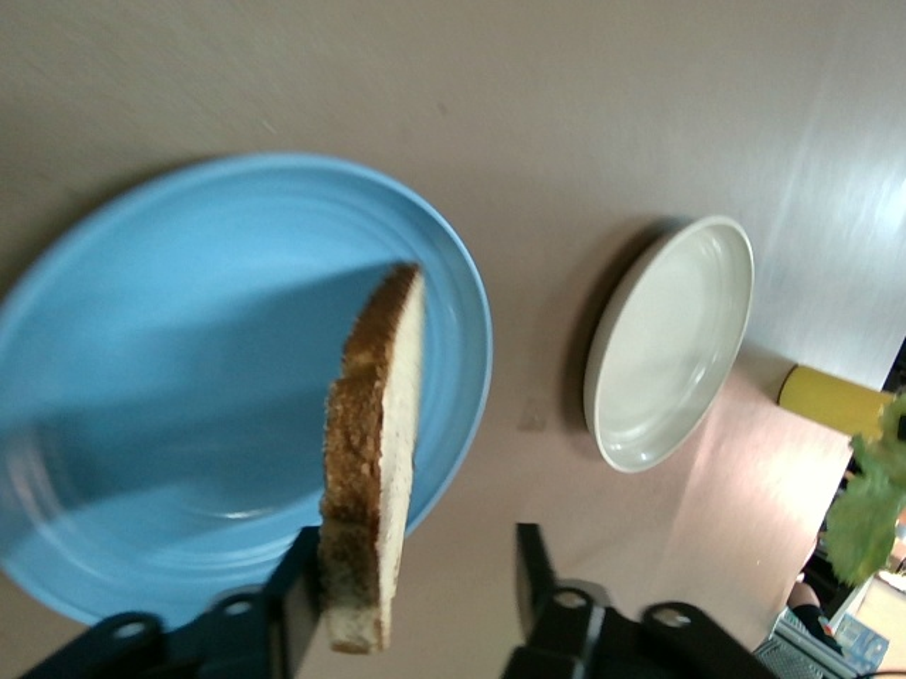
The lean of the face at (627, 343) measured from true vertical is 88°.
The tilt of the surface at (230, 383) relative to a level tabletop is 2°.
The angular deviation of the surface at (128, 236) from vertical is 51°.
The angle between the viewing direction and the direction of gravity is 44°.
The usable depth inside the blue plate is 2 centimeters.
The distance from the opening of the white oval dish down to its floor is 2 centimeters.
